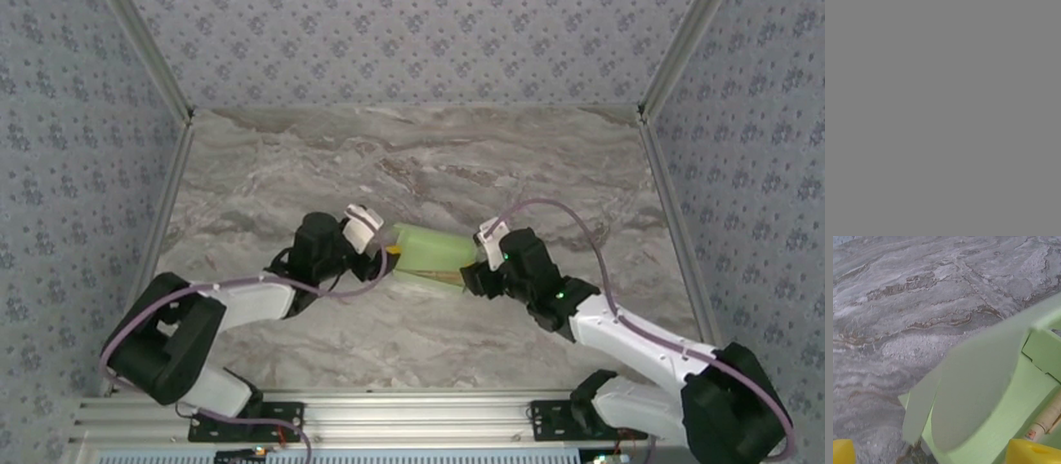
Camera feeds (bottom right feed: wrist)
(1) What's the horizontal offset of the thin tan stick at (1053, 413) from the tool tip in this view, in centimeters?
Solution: From here, 11.0 cm right.
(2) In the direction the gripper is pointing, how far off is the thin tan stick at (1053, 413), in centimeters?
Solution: About 8.9 cm.
